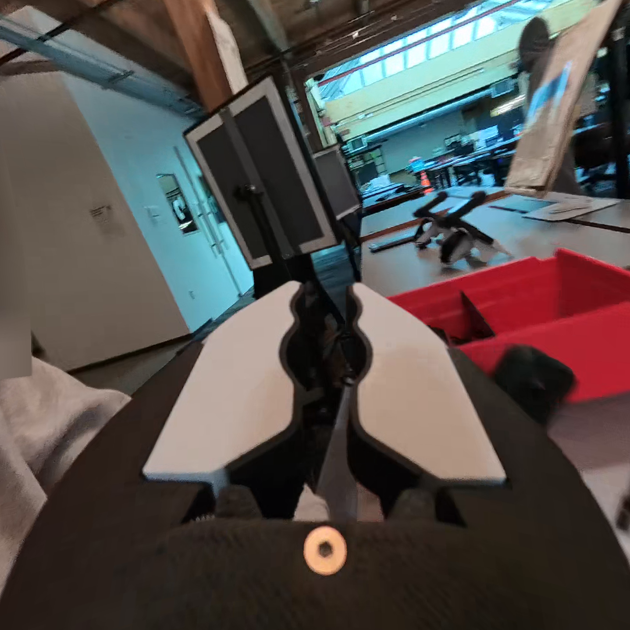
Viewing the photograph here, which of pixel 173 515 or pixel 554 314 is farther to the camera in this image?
pixel 554 314

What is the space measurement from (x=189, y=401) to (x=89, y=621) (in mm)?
39

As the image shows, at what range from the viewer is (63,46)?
10.534ft

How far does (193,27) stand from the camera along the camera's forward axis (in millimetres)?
1542

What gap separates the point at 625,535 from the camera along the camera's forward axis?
24.1 centimetres

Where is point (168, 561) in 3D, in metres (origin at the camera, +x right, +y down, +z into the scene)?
(-0.020, 0.034, 0.051)

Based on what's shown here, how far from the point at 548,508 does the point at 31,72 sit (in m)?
4.913

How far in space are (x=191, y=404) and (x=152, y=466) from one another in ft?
0.050

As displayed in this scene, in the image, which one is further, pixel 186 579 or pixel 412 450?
pixel 412 450

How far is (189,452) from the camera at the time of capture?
69 millimetres

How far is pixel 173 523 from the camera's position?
5.8 centimetres

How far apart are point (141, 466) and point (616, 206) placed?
1215mm

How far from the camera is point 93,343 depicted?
166.16 inches

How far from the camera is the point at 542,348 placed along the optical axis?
33.1 cm

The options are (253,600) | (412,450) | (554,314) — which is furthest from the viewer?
(554,314)

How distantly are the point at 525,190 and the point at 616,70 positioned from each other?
2.012 feet

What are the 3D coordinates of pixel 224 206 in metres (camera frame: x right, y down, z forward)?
(-0.193, -0.234, 0.765)

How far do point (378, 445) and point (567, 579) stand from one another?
1.31 inches

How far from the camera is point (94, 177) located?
369.4 centimetres

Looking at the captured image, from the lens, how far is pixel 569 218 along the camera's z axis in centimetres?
93.9

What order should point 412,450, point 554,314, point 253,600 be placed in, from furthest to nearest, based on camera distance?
point 554,314, point 412,450, point 253,600

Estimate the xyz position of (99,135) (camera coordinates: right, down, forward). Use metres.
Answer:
(-2.202, -1.843, 3.675)
